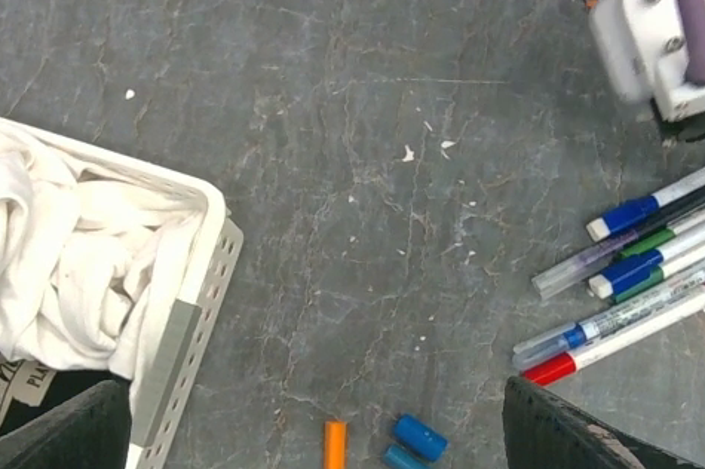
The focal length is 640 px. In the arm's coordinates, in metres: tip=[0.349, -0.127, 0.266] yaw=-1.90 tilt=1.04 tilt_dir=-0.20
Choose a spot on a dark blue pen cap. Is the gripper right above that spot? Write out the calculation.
Dark blue pen cap: at (428, 444)
Spot straight below the gripper: (408, 398)
Gap right in the picture ≈ 0.011 m
Gap up in the picture ≈ -0.027 m
Picture right, in the arm's axes = (cos(yaw), sin(yaw)) = (cos(-1.90), sin(-1.90)) = (-0.323, -0.946)
Picture up, in the arm's axes = (-sin(yaw), cos(yaw)) = (0.946, -0.323)
Move = gap right × picture right + gap up × picture up = 0.011 × (-0.323, -0.946) + (-0.027) × (0.946, -0.323) = (-0.029, -0.002) m
New position = tip + move = (0.349, -0.127) + (-0.029, -0.002) = (0.320, -0.129) m
Distance to move = √((-0.029)² + (-0.002)²) = 0.029 m
Lined up (within 0.02 m)? 0.029 ≥ 0.02, so no
